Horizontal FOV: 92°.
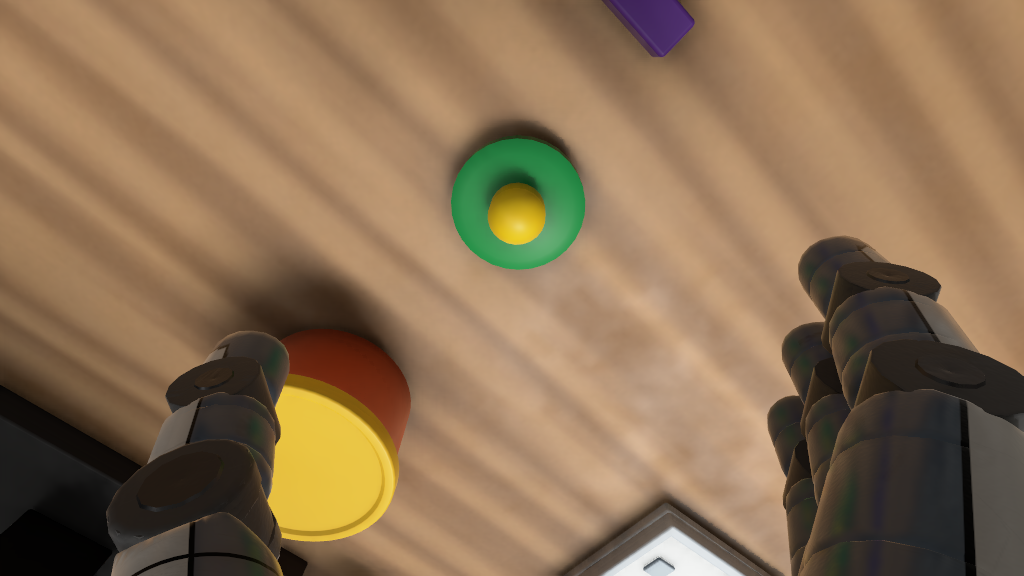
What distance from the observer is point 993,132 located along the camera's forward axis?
0.224 metres

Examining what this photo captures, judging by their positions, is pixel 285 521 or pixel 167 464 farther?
pixel 285 521

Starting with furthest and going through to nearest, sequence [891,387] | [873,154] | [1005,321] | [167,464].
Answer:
[1005,321]
[873,154]
[167,464]
[891,387]

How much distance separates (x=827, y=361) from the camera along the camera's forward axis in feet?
0.360

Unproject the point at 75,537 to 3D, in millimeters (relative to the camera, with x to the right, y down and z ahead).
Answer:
(-298, 170, 340)

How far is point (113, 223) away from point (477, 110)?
20.3 cm

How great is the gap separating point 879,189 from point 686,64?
113 mm

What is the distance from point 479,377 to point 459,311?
0.045 meters

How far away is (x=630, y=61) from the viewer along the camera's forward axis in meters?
0.219

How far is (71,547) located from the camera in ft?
1.098

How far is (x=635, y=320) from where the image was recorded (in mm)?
273

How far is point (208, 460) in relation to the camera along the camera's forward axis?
87mm

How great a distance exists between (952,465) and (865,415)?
12mm

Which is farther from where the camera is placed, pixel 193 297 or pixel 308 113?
pixel 193 297

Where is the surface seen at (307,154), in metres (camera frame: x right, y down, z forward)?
(-0.100, -0.065, 0.243)

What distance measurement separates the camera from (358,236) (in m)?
0.260

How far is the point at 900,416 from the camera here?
2.33 inches

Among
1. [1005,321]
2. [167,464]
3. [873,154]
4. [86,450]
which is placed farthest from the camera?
[86,450]

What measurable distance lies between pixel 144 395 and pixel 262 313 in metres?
0.107

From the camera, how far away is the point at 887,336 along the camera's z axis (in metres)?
0.077

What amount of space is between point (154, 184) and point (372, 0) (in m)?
0.147

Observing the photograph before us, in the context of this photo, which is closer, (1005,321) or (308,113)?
(308,113)

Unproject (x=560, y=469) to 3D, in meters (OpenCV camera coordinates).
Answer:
(0.031, 0.117, 0.322)
